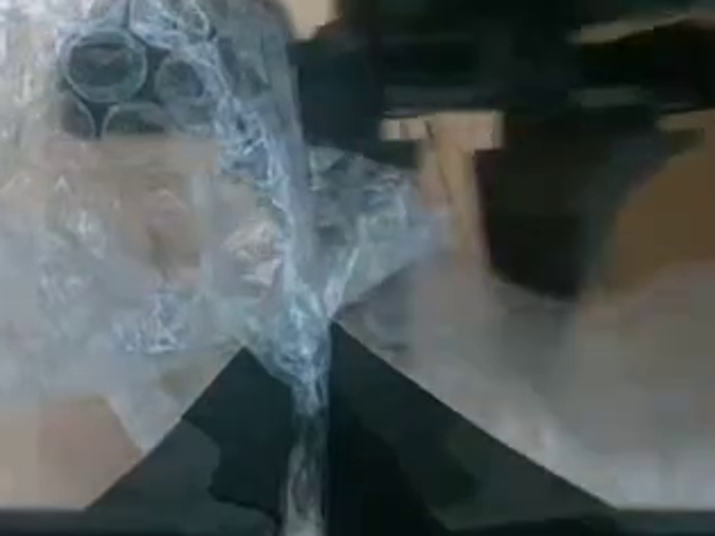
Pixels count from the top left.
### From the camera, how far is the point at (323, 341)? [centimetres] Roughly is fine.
9 centimetres.

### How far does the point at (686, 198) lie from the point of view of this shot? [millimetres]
346 millimetres.

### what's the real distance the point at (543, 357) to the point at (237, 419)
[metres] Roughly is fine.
0.28 metres.

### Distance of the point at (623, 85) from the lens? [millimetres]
190 millimetres.

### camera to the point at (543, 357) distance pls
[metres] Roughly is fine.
0.34 metres.

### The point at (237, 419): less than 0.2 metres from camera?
Yes.

